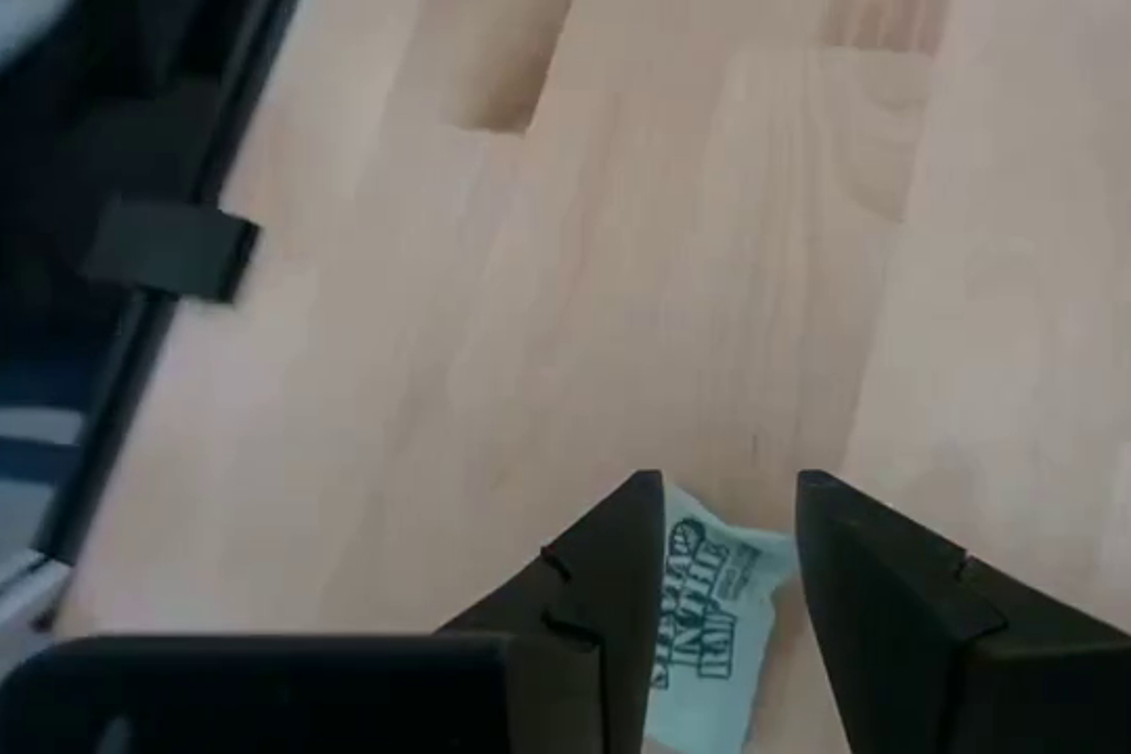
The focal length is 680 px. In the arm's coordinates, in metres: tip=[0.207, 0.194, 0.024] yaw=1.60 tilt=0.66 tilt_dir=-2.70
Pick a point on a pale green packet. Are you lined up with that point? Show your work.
Pale green packet: pixel (729, 564)
Spot straight below the gripper: (759, 506)
Offset right in the picture ≈ -0.006 m
Offset up in the picture ≈ -0.012 m
Picture right, in the arm's axes = (cos(yaw), sin(yaw)) = (cos(1.60), sin(1.60)) = (-0.029, 1.000)
Picture up, in the arm's axes = (-sin(yaw), cos(yaw)) = (-1.000, -0.029)
Move = offset right × picture right + offset up × picture up = -0.006 × (-0.029, 1.000) + (-0.012) × (-1.000, -0.029) = (0.012, -0.006) m
Goal = tip + move = (0.207, 0.194) + (0.012, -0.006) = (0.219, 0.188) m
Length of the move = √(0.012² + (-0.006)²) = 0.013 m
Lined up (within 0.02 m)? 0.013 < 0.02, so yes
